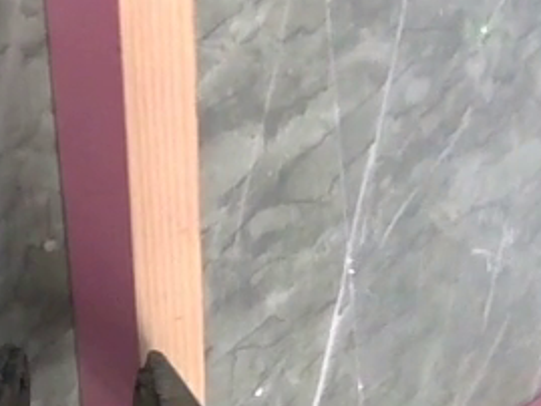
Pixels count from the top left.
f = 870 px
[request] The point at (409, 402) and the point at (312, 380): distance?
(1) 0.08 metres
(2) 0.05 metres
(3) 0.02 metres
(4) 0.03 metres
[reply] (2) 0.05 metres
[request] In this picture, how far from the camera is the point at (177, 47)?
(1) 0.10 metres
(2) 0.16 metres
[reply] (2) 0.16 metres
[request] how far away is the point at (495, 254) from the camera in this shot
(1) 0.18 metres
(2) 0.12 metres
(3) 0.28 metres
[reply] (3) 0.28 metres
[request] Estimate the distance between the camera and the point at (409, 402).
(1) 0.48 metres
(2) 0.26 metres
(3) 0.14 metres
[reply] (2) 0.26 metres
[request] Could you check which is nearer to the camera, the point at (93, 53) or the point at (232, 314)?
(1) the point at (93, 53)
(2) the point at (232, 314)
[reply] (1) the point at (93, 53)
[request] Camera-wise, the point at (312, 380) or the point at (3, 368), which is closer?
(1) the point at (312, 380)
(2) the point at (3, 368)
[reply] (2) the point at (3, 368)
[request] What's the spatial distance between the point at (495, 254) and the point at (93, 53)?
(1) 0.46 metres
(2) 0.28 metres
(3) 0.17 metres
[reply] (3) 0.17 metres
